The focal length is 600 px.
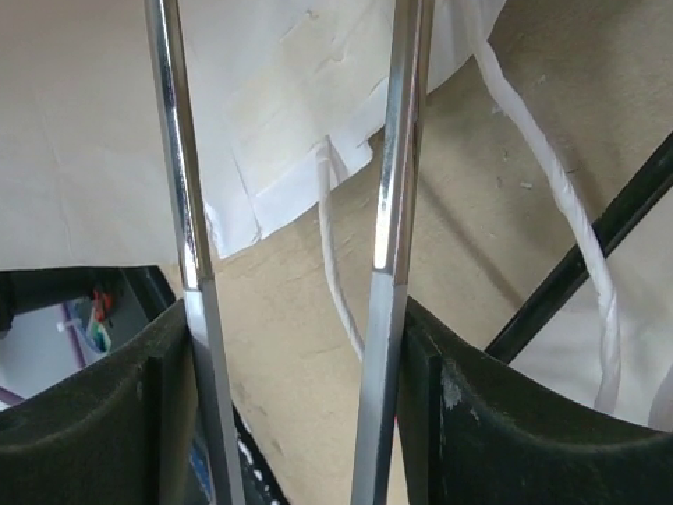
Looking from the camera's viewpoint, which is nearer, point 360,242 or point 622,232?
point 622,232

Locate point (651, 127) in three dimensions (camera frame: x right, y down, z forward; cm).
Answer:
(7.1, -2.8, 14.0)

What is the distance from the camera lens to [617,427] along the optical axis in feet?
0.24

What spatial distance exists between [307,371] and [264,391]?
4.3 centimetres

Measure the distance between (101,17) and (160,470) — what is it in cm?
13.9

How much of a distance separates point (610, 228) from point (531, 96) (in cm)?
4.2

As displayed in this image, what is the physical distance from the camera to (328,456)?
27.2cm

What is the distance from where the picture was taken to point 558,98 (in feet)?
0.51

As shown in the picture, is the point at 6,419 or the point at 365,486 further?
the point at 365,486

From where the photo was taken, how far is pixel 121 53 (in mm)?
181

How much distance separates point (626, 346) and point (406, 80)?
0.09 metres

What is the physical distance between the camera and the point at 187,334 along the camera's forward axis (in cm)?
11.9

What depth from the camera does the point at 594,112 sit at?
0.487 feet

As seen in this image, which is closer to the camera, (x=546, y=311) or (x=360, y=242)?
(x=546, y=311)

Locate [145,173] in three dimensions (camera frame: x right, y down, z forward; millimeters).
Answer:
(-62, -26, 192)

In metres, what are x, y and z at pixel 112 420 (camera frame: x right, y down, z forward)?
(-0.028, 0.021, 0.075)

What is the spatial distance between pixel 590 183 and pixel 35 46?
157mm

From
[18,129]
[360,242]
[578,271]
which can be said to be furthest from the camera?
[360,242]

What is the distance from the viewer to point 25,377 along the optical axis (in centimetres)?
64.9

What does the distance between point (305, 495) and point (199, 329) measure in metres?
0.20

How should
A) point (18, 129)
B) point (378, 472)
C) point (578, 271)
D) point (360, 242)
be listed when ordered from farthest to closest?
point (360, 242) → point (18, 129) → point (578, 271) → point (378, 472)

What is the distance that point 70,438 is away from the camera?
0.06 meters

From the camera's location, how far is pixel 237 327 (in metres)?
0.30
